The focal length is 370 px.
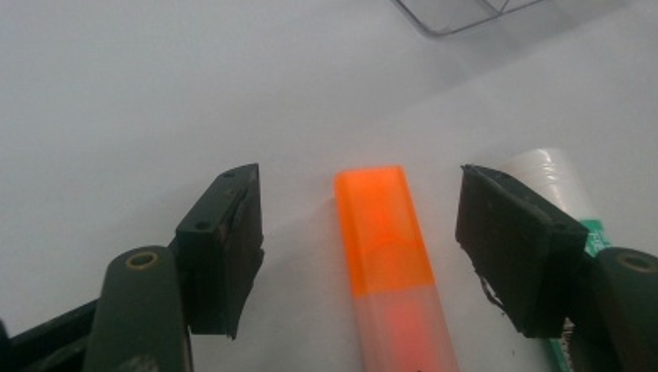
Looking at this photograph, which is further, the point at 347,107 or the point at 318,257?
the point at 347,107

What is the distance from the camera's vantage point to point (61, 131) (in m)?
0.13

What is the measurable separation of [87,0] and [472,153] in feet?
0.61

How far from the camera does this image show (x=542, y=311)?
0.07 meters

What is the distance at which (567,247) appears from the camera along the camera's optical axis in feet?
0.22

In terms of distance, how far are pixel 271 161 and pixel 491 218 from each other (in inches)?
3.14

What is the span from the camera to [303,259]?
12.0 centimetres

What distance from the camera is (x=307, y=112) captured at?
5.84 inches

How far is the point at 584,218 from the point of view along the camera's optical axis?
4.34 inches

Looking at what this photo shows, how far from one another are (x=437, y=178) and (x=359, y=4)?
0.10 m

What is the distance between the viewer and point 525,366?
0.11 meters

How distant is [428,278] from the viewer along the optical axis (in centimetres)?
10.7

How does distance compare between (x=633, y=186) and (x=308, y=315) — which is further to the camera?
(x=633, y=186)

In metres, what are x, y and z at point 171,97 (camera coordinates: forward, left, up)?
(0.145, 0.063, 0.036)

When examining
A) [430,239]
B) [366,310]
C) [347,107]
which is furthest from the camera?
[347,107]

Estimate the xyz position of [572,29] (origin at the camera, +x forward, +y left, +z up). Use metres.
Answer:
(0.190, -0.126, 0.081)

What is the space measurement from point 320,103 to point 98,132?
85 millimetres
